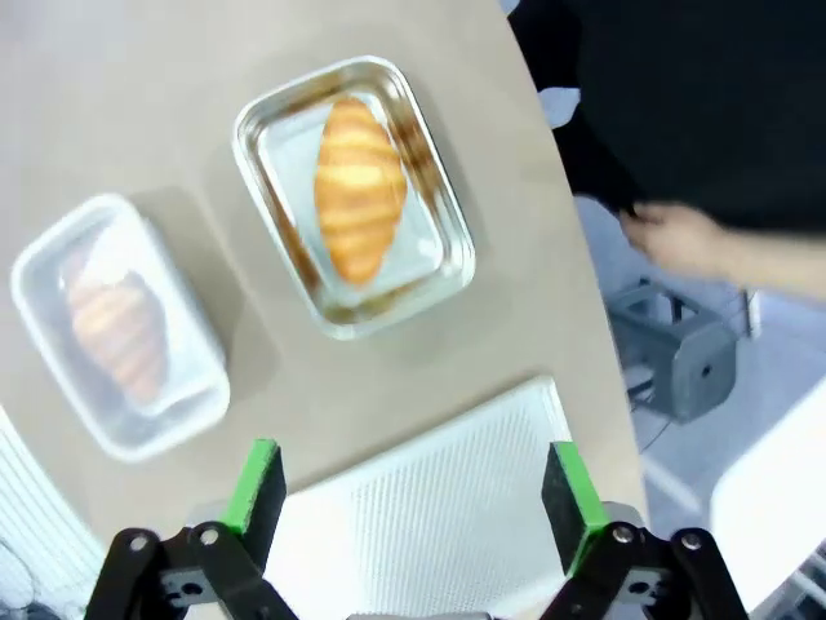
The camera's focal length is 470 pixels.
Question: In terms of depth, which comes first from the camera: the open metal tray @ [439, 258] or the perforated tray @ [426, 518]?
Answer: Looks like the open metal tray.

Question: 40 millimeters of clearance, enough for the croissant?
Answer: No.

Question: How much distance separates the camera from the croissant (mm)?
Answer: It's roughly 313 millimeters from the lens.

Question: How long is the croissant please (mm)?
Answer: 126 millimeters or so.

